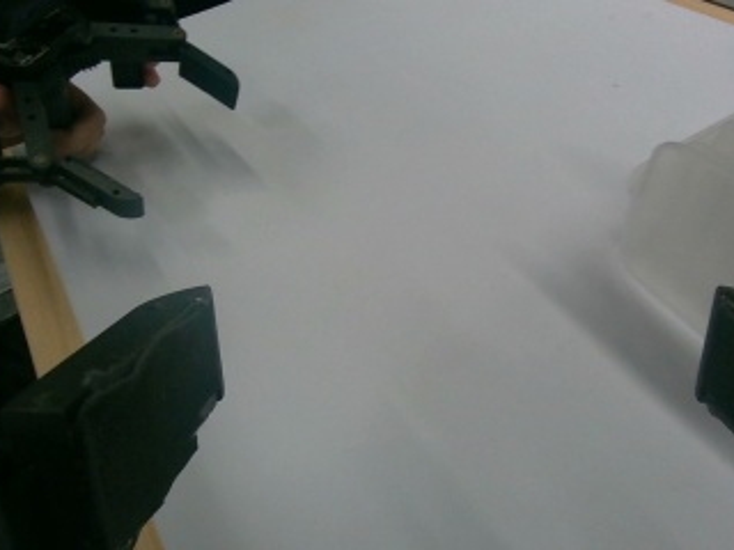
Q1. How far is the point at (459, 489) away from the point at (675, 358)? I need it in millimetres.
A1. 115 mm

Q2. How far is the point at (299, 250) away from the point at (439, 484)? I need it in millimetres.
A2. 149 mm

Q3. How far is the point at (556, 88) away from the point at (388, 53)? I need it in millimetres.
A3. 138 mm

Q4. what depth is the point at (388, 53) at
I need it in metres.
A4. 0.402 m

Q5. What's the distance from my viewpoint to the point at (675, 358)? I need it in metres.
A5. 0.215 m

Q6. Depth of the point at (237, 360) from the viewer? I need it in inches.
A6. 9.9 in

